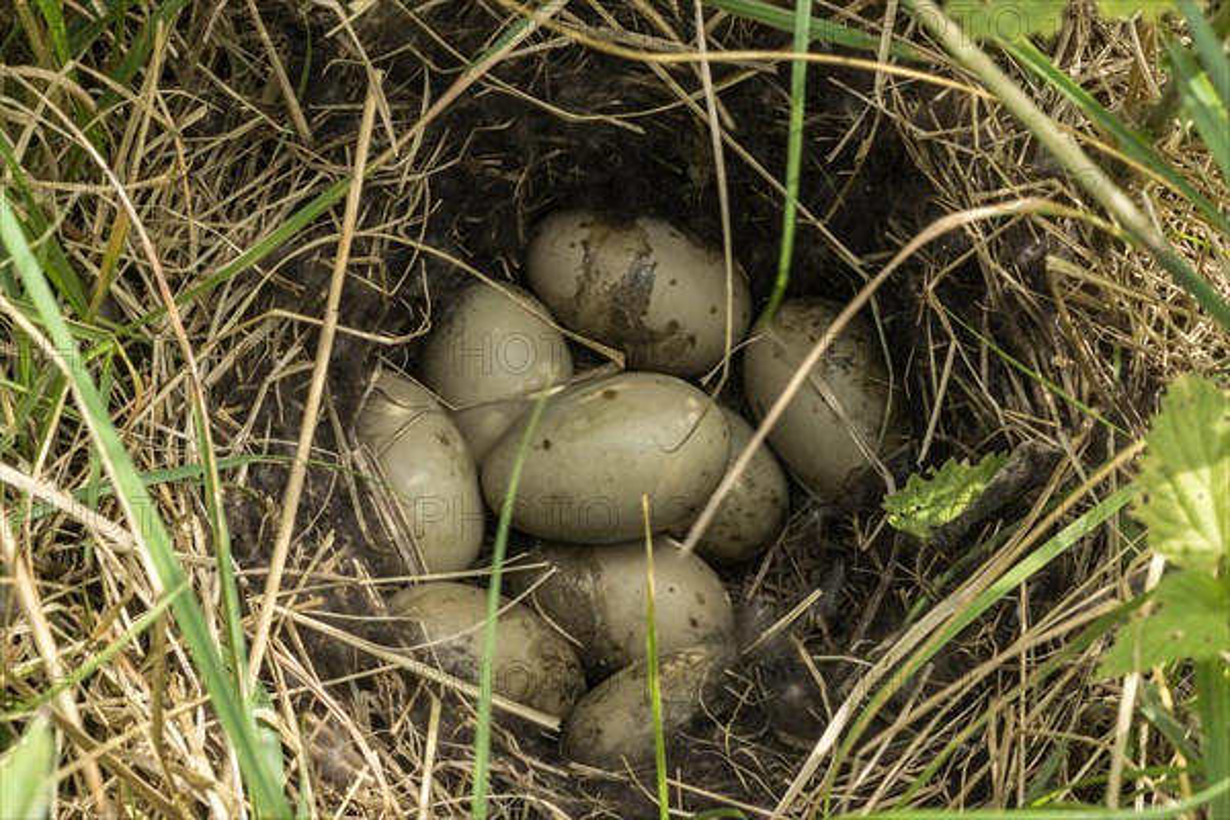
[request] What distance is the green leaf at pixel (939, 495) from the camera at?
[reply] Roughly 0.542 m
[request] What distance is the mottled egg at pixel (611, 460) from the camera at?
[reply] Roughly 0.560 m
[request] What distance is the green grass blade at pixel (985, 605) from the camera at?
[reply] Roughly 0.454 m
